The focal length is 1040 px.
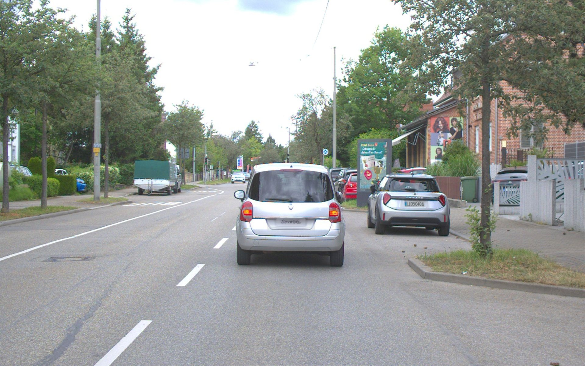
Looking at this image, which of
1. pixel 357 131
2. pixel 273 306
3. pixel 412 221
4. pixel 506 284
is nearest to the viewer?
pixel 273 306

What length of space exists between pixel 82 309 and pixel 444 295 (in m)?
4.44

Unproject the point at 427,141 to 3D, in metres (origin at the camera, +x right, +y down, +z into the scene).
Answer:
(8.91, -2.42, 67.82)

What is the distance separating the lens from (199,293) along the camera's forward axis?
13.0 meters

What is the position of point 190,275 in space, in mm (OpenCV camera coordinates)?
(-1427, 1367, 14961)

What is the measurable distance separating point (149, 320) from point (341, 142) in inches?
2740

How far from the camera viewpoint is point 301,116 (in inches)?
3110

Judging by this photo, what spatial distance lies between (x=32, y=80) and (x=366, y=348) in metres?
23.5

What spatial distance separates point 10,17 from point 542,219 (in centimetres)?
1641

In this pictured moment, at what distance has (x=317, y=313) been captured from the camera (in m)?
11.3

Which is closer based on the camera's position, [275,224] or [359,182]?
[275,224]

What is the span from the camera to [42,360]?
8.35 m

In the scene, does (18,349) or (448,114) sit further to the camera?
(448,114)

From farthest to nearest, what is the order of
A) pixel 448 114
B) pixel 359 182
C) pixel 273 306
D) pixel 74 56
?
pixel 448 114 → pixel 359 182 → pixel 74 56 → pixel 273 306

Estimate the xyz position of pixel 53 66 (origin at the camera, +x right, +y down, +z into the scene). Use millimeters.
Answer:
(-6940, -3284, 30574)

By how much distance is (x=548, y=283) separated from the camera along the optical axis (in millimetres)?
13241

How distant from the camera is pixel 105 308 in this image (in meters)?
11.5

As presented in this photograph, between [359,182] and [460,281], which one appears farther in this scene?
[359,182]

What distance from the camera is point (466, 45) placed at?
1470 cm

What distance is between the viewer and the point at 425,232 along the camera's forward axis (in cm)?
2561

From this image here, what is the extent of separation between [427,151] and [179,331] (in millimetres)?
58789

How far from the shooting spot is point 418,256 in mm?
18558

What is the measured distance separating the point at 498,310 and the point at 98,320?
4.48 metres
